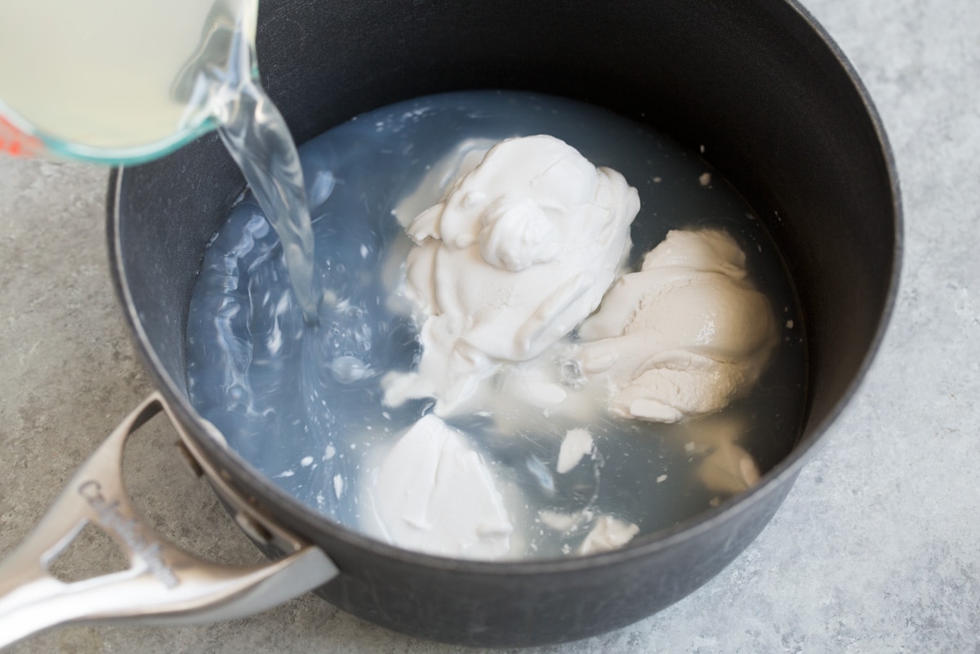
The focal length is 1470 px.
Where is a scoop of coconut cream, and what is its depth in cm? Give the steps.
Location: (510, 263)
Edge pixels: (395, 404), (589, 163)
Size in pixels = √((589 − 395)² + (404 − 163)²) = 309 px
Real size ≈ 8.3 cm
Depth = focal length × real size / size in pixels = 1470 × 8.3 / 309 = 39.5 cm
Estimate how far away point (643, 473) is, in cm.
37.7
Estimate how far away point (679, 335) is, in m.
0.386
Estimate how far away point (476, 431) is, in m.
0.382
